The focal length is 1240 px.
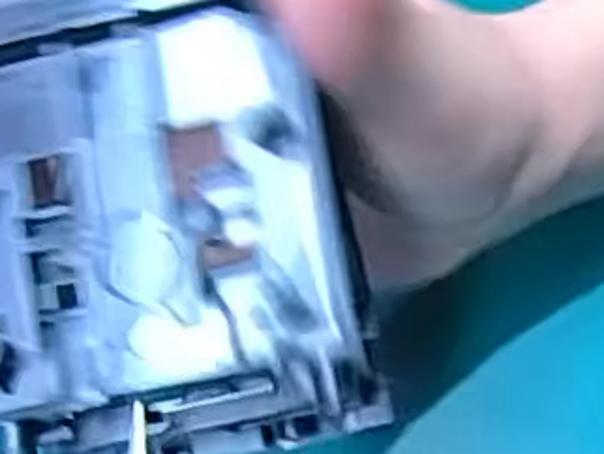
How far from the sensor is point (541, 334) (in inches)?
12.07

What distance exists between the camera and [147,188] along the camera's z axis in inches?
6.69

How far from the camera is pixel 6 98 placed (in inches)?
7.08

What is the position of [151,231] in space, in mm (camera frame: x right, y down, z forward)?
(-21, 1, 168)

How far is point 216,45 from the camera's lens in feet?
0.584

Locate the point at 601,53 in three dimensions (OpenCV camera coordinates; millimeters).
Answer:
(61, -35, 257)

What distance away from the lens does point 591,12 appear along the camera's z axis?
26.7cm

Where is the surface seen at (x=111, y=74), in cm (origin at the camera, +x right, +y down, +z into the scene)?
(-2.7, -2.2, 17.8)

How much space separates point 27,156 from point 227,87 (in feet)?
0.100

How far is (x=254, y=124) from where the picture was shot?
175 millimetres

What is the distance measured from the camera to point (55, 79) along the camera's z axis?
179mm

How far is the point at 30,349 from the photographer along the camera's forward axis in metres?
0.173

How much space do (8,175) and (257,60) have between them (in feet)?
0.129

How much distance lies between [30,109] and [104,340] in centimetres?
3.7

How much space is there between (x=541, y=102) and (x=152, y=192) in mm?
100

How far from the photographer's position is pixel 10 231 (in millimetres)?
175

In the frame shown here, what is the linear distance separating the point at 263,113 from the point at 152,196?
20 mm
